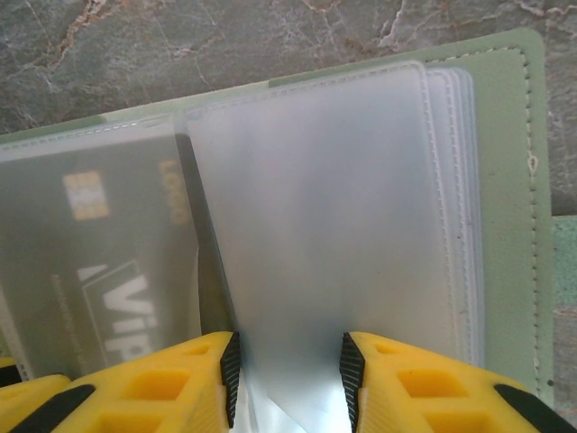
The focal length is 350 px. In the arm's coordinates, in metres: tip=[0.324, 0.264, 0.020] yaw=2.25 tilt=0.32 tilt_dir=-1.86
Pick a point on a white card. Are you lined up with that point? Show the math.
White card: at (99, 262)
Going straight down, the gripper lands at: (293, 346)
Gap right in the picture ≈ -0.051 m
Gap up in the picture ≈ 0.022 m
Picture right, in the arm's axes = (cos(yaw), sin(yaw)) = (cos(2.25), sin(2.25)) = (-0.628, 0.778)
Picture up, in the arm's axes = (-sin(yaw), cos(yaw)) = (-0.778, -0.628)
Move = gap right × picture right + gap up × picture up = -0.051 × (-0.628, 0.778) + 0.022 × (-0.778, -0.628) = (0.015, -0.053) m
New position = tip + move = (0.324, 0.264) + (0.015, -0.053) = (0.339, 0.211) m
Length of the move = √(0.015² + (-0.053)²) = 0.055 m
Lined up (within 0.02 m)? 0.055 ≥ 0.02, so no
